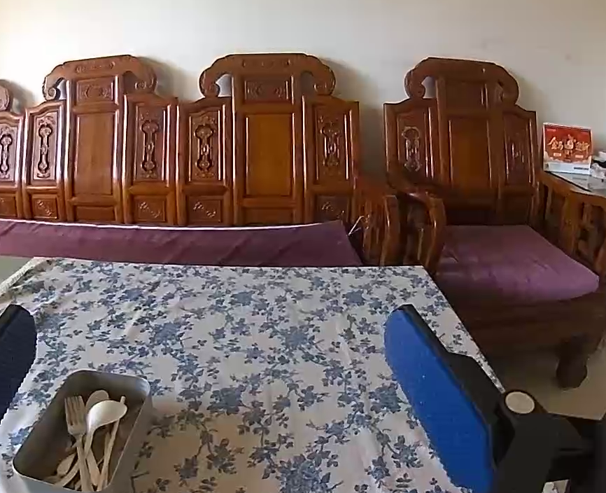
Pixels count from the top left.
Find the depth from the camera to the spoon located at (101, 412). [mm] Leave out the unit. 476
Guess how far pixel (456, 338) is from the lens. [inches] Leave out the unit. 29.7
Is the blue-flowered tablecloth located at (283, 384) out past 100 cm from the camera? no
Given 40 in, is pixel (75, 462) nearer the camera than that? yes
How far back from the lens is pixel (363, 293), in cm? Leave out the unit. 91.8
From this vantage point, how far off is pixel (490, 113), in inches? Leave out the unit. 63.2
